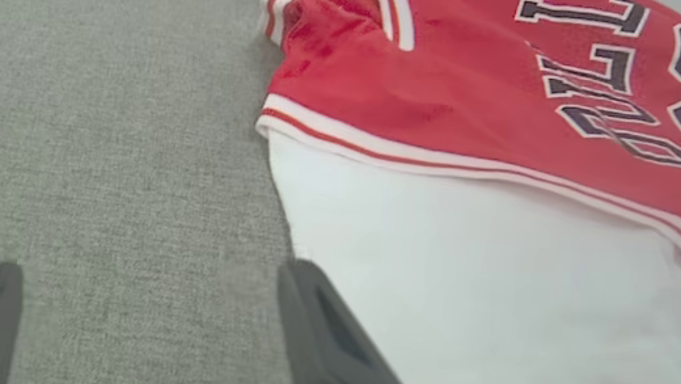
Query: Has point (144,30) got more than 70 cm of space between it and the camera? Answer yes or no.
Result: no
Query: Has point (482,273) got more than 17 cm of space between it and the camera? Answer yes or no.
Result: yes
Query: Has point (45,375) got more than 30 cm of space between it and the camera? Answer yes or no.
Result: no
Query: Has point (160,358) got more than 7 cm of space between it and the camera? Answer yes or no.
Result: yes
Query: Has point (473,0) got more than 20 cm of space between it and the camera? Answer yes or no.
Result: yes
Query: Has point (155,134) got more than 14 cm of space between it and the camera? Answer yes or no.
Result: yes
